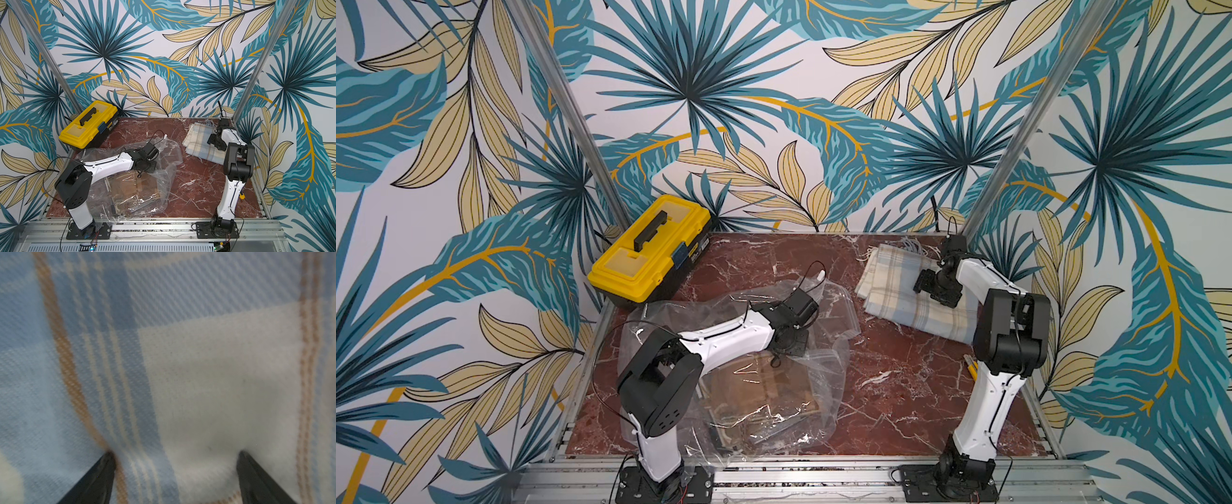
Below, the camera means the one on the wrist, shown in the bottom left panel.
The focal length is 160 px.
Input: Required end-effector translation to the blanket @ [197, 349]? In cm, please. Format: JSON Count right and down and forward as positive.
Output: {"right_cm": 1.0, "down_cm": -6.2, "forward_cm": 0.5}
